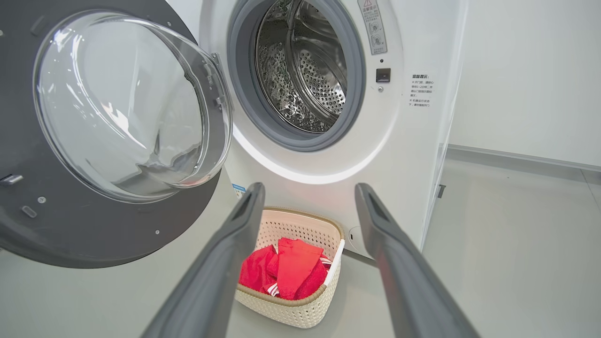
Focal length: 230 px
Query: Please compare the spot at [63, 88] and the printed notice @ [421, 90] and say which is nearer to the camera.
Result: spot at [63, 88]
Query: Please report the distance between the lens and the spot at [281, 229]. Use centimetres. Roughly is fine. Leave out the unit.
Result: 61
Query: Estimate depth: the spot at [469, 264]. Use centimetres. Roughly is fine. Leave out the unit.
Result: 54
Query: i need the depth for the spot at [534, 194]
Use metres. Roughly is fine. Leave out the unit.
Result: 0.70
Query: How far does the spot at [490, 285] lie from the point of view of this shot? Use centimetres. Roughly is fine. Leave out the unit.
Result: 49
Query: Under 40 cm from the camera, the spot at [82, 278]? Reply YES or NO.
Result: NO
